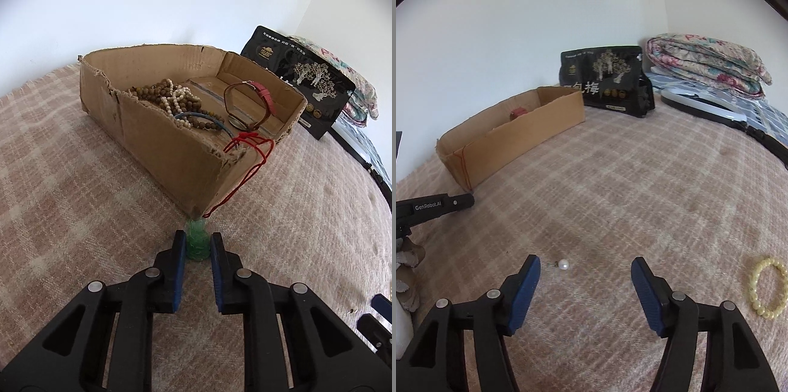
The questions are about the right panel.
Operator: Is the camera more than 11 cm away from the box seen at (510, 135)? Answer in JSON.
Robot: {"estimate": true}
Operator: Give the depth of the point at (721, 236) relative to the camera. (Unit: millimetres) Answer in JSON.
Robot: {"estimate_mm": 137}
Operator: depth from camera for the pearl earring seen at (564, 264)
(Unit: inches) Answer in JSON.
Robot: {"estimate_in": 5.3}
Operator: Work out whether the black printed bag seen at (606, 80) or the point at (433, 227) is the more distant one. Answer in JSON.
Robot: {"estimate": "black printed bag seen at (606, 80)"}
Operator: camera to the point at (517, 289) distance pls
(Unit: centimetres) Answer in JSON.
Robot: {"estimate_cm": 7.3}
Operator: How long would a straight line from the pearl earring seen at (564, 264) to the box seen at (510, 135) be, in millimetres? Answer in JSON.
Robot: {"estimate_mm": 194}
